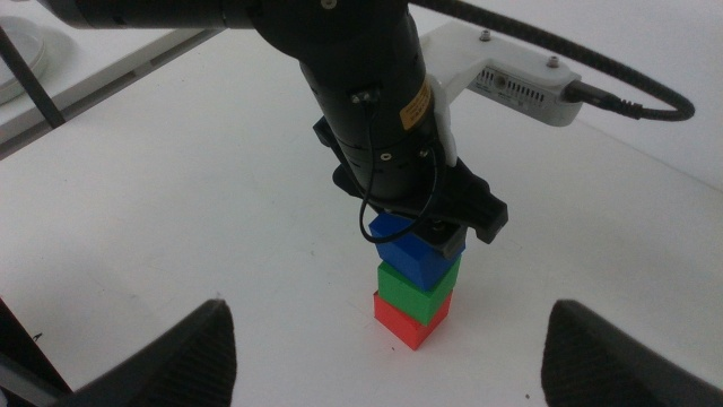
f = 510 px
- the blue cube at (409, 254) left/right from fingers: right 0.026 meters
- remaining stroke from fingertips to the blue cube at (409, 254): 0.221 meters
